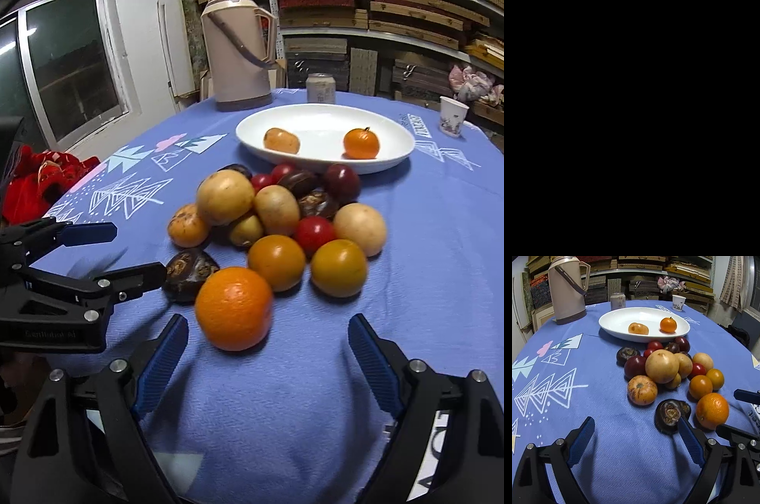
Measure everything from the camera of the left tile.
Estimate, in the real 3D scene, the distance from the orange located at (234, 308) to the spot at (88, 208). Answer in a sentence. The direct distance between the orange located at (234, 308) and the spot at (88, 208) works out to 334 mm.
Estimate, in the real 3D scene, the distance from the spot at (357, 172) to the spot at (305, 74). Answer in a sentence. The direct distance between the spot at (357, 172) and the spot at (305, 74) works out to 1421 mm.
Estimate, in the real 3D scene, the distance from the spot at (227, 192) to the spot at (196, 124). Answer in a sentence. The direct distance between the spot at (227, 192) and the spot at (196, 124) works out to 438 mm.
